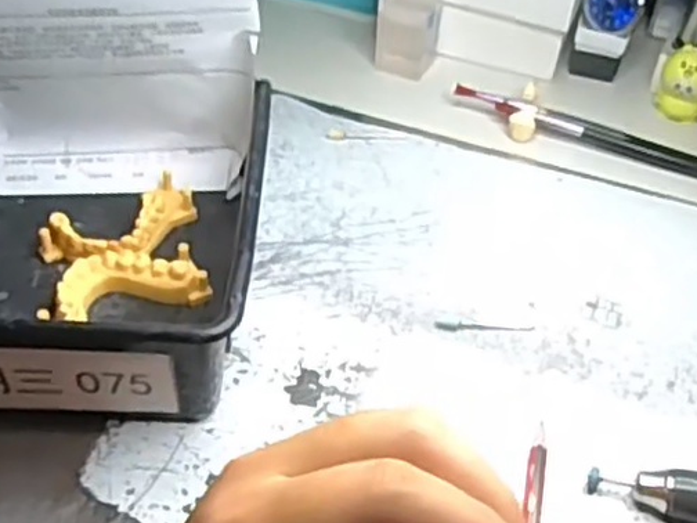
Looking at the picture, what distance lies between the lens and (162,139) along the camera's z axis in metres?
0.493

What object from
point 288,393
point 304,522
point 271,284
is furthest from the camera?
point 271,284

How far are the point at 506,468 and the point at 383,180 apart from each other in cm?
20.2

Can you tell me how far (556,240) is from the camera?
0.482 meters

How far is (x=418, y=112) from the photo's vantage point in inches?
22.55

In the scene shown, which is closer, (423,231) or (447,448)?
(447,448)

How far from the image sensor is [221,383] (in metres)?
0.400

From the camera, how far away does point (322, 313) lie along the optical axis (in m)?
0.435

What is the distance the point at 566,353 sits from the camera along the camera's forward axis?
1.381 feet

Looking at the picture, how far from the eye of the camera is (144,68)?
457 mm

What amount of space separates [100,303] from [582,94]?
1.129ft

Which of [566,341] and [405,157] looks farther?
[405,157]

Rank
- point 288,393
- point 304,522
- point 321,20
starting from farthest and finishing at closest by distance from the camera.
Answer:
point 321,20 → point 288,393 → point 304,522

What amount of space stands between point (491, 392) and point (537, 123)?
0.210 metres

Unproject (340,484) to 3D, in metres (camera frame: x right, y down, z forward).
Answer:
(-0.002, 0.055, 0.219)

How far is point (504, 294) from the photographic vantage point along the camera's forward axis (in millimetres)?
449

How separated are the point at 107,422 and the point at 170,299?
0.226ft

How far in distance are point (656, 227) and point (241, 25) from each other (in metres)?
0.246

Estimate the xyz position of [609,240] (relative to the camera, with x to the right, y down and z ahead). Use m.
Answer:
(0.142, -0.011, 0.483)

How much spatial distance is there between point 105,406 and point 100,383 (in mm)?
13

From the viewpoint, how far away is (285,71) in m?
0.602

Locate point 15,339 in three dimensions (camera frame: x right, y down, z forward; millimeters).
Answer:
(-121, 29, 335)

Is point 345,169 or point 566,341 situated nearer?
point 566,341
